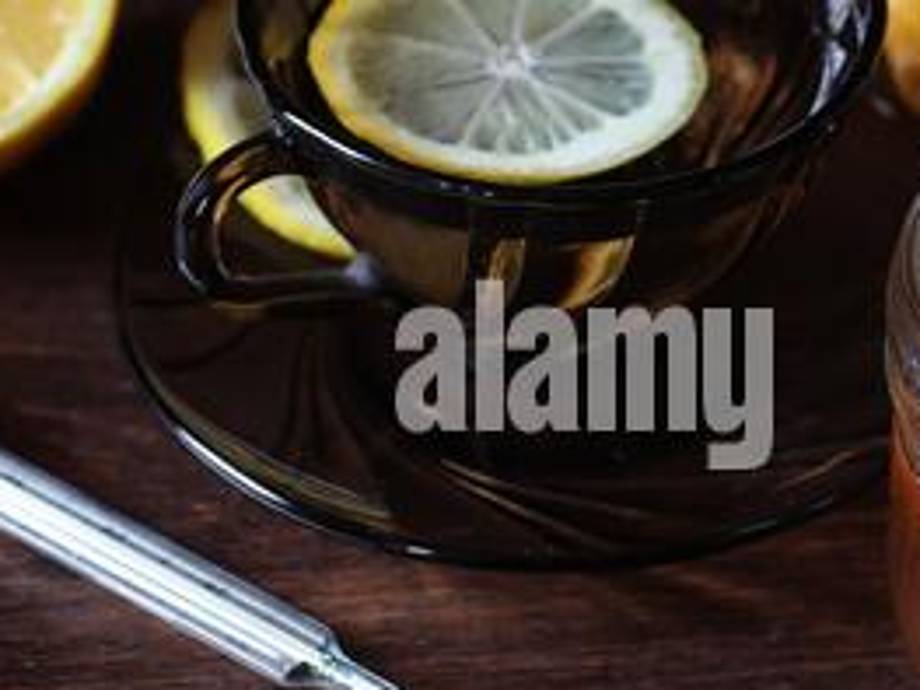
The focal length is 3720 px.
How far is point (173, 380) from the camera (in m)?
0.656
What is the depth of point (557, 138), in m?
0.642
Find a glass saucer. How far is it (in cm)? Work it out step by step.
Location: (529, 488)
Edges: (166, 418), (879, 369)
Span in pixels = sqrt((879 - 166)**2 + (418 - 369)**2) = 715 px
Real span ~ 12.5 cm
Depth = focal length * real span / span in pixels = 3720 * 12.5 / 715 = 65.0 cm
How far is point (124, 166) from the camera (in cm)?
70.5
